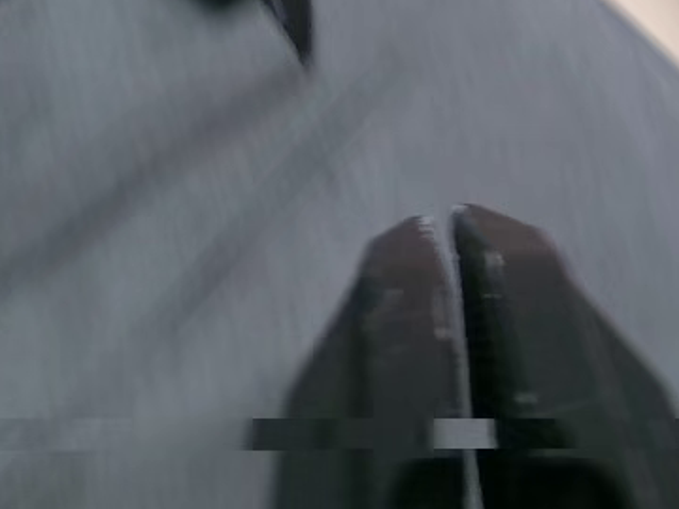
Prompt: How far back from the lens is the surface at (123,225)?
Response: Approximately 5.9 inches.

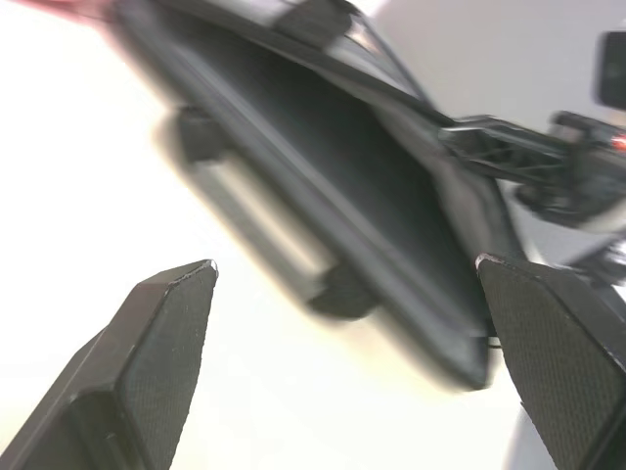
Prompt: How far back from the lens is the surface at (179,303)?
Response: Approximately 3.0 inches.

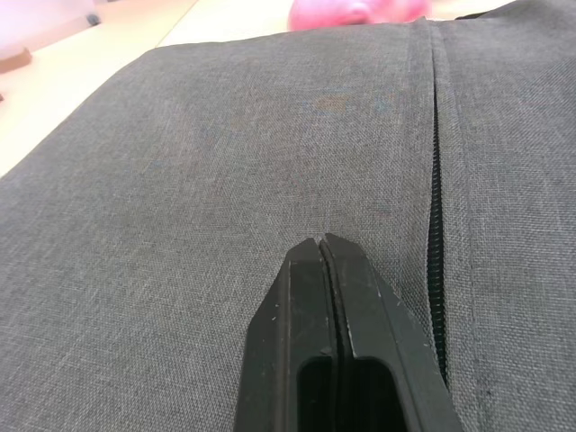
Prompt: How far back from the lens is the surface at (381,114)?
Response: Approximately 4.7 inches.

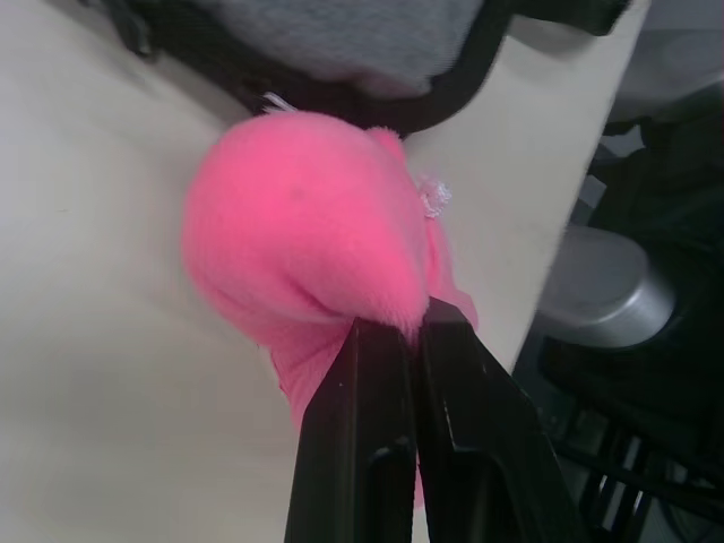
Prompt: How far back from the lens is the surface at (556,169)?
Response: Approximately 7.0 inches.

